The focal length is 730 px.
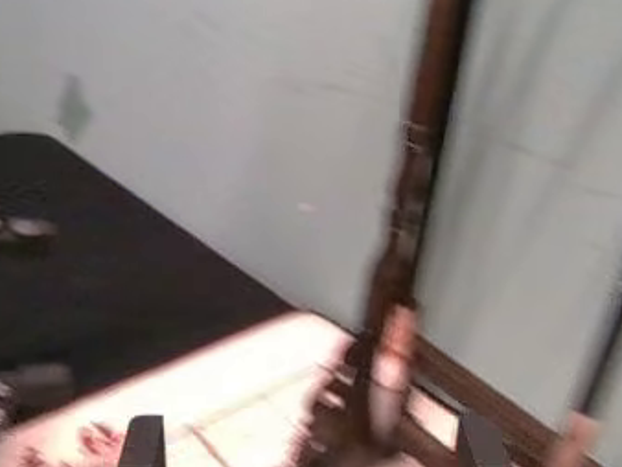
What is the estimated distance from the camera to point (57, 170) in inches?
28.56

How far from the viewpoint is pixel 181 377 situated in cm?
46.2

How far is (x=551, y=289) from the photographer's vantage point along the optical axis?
1.313ft

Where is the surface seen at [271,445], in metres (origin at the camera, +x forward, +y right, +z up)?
(0.419, -0.023, -0.122)

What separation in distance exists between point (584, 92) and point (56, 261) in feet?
1.345

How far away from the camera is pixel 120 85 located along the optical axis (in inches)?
26.90

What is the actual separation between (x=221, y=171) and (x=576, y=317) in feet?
1.024

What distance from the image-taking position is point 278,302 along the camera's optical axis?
0.547 meters

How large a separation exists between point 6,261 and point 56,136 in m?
0.289

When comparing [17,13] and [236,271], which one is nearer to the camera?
[236,271]

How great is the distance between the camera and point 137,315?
51.8cm

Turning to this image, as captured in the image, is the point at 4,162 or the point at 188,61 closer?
the point at 188,61

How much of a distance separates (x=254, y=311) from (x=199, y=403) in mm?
107

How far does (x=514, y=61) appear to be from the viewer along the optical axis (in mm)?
381

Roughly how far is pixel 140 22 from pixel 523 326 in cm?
41.9

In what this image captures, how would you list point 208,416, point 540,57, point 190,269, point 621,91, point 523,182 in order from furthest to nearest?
point 190,269, point 208,416, point 523,182, point 540,57, point 621,91

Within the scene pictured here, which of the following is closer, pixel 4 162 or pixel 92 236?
pixel 92 236

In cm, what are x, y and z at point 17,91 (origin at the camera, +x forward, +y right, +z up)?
(86.2, -35.9, 17.5)

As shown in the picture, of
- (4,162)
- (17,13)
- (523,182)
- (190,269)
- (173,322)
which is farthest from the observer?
(17,13)

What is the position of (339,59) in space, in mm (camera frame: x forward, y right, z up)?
(472, 18, 114)

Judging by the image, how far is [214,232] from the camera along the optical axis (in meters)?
0.627

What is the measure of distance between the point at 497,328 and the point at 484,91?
0.454 ft

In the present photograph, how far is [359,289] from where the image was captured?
51.2 centimetres
